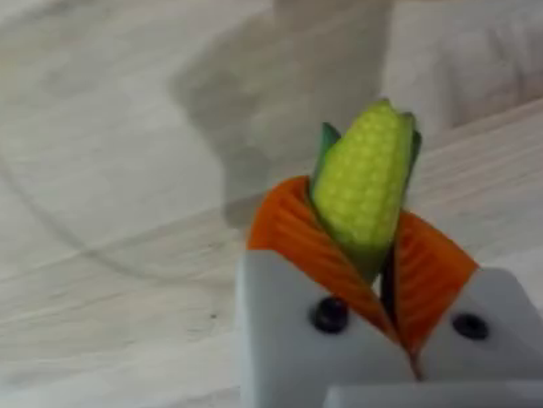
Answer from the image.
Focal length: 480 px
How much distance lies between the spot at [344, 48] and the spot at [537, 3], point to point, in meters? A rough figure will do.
0.10 m

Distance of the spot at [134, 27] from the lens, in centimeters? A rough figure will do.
26 cm

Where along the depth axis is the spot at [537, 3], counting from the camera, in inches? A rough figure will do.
10 in

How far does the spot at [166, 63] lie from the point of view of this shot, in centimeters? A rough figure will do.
26 cm

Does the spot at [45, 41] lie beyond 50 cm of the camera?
No

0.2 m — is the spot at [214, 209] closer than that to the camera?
No

